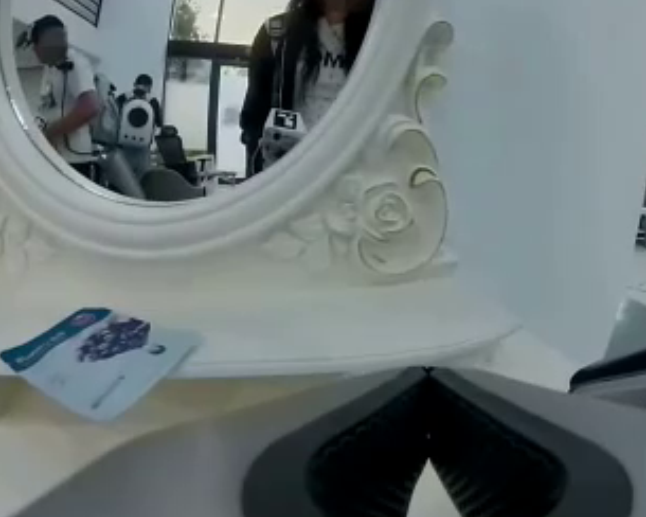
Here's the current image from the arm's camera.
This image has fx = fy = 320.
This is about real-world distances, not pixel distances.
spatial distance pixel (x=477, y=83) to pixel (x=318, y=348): 0.373 meters
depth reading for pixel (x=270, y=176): 0.325 meters
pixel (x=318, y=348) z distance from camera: 0.294 meters
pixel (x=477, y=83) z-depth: 0.344 meters
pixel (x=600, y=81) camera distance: 0.361 meters
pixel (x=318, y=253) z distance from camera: 0.373 meters
